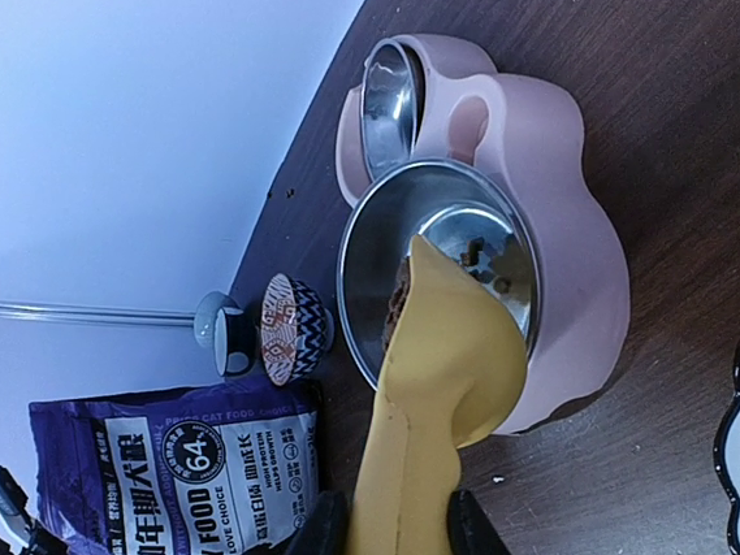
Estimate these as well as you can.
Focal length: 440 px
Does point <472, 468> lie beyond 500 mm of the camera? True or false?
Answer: False.
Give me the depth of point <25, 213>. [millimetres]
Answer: Depth: 636 mm.
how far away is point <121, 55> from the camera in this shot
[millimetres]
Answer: Roughly 474 mm from the viewpoint.
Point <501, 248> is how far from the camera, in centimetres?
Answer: Somewhere near 23.0 cm.
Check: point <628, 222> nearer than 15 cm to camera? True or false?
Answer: False.
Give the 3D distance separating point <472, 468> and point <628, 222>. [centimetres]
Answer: roughly 18.5 cm
